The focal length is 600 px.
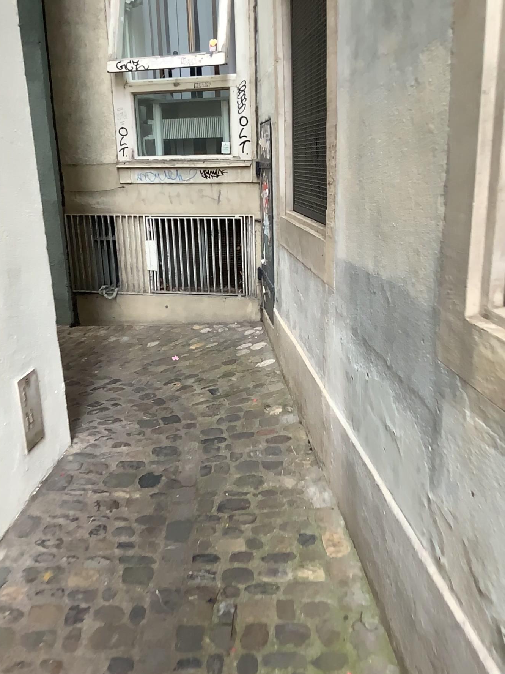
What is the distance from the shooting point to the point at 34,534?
2.19 meters

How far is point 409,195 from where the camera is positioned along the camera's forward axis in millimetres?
1381

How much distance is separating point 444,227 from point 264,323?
318 centimetres

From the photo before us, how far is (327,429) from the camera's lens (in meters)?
2.33

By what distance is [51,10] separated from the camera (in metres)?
4.29

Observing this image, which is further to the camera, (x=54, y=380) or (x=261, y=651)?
(x=54, y=380)

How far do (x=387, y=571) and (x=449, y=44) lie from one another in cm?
133

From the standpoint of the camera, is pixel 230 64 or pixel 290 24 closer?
pixel 290 24

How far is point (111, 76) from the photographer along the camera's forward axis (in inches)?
167

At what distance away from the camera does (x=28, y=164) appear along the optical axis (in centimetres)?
224

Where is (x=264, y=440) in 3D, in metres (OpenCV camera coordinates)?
(0.06, 0.48, 2.82)

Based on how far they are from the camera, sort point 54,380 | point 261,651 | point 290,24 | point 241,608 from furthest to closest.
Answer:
point 290,24 → point 54,380 → point 241,608 → point 261,651

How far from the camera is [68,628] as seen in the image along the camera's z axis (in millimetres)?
1800

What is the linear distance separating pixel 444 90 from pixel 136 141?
361cm

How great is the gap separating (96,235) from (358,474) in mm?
3419

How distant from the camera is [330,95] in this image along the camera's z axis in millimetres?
2089

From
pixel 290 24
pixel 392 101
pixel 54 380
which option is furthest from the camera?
pixel 290 24

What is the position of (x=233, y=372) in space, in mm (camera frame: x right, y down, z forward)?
(-114, 212, 3648)

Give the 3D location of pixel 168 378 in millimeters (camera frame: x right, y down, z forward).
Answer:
(-505, 245, 3632)

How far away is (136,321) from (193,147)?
1406 mm

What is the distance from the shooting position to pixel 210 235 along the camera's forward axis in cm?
446

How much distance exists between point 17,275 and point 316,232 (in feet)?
4.02

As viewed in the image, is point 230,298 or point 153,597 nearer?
point 153,597
